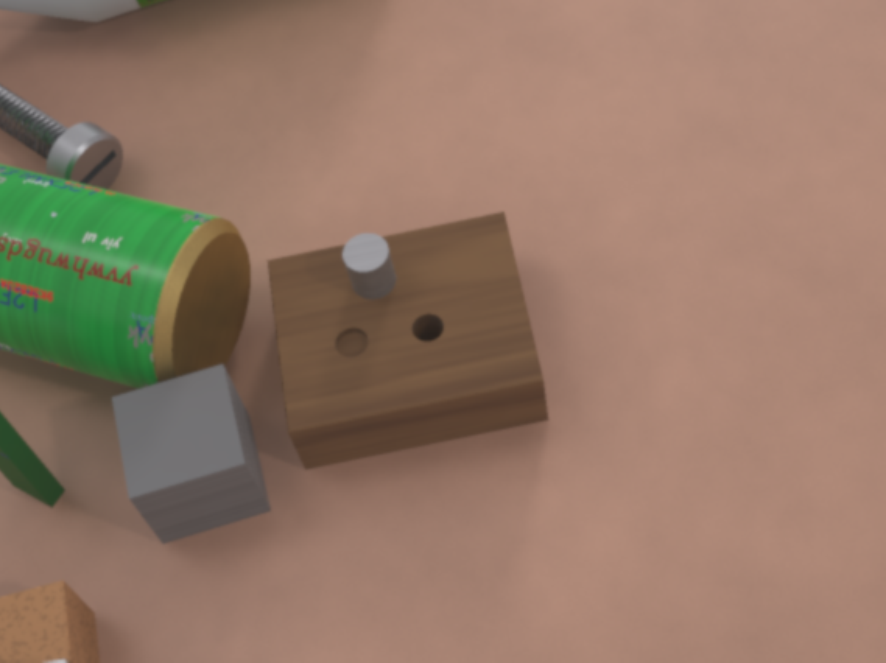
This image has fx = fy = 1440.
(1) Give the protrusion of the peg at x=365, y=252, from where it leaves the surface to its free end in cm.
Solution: Around 1.8 centimetres
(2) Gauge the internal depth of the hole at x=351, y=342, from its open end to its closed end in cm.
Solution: Around 0.3 centimetres
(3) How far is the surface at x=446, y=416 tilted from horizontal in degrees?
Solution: Around 90°
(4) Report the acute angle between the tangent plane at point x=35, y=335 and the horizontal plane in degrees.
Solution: Around 72°
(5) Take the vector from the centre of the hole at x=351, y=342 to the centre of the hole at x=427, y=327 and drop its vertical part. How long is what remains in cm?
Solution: Around 2.7 centimetres
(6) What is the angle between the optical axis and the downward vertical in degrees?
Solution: Around 31°
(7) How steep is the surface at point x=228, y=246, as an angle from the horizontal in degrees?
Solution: Around 90°
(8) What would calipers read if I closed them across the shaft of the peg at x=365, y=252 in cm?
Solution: Around 1.6 centimetres
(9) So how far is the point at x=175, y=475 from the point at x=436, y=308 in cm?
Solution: Around 10.6 centimetres
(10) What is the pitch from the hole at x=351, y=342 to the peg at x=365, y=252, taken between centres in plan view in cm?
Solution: Around 2.6 centimetres
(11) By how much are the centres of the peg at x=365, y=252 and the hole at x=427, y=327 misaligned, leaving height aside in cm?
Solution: Around 2.9 centimetres
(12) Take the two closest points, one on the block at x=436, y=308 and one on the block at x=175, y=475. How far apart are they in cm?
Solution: Around 1.5 centimetres
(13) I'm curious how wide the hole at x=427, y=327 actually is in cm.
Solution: Around 1.1 centimetres
